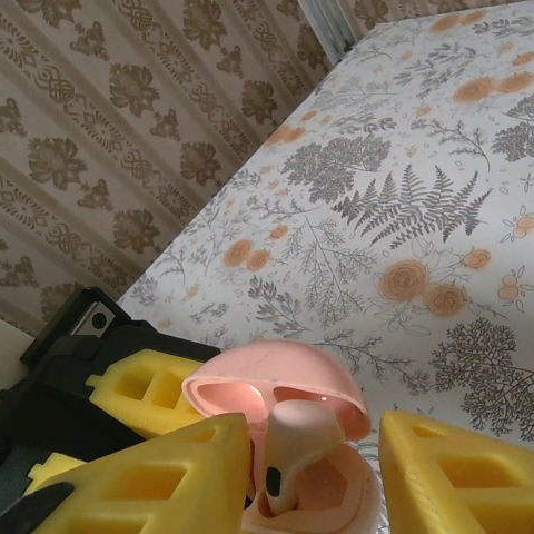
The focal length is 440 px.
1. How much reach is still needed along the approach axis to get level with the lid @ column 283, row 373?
1.0 cm
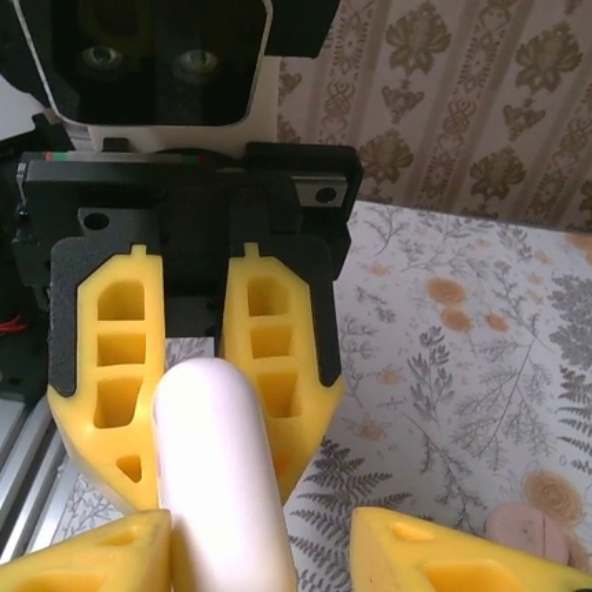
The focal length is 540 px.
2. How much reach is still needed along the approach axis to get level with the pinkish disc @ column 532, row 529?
17.4 cm
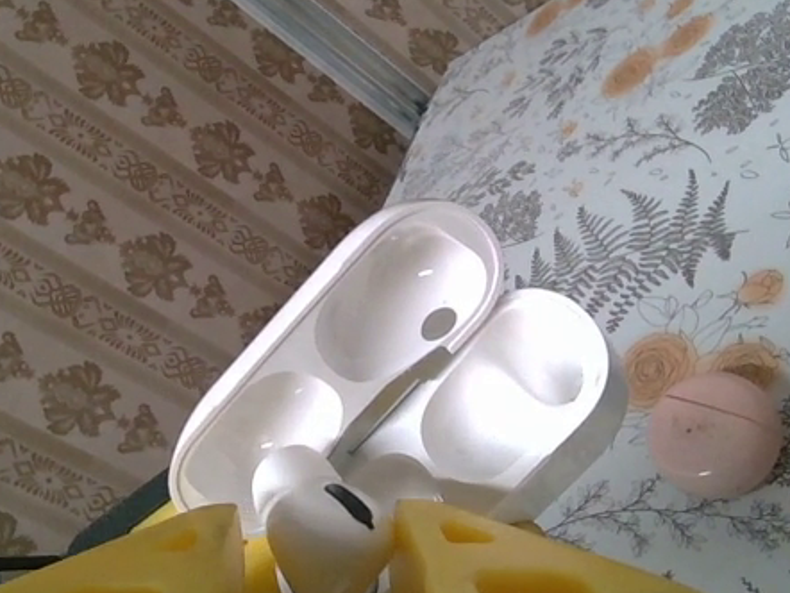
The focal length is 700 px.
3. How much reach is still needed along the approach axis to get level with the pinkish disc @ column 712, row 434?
13.7 cm
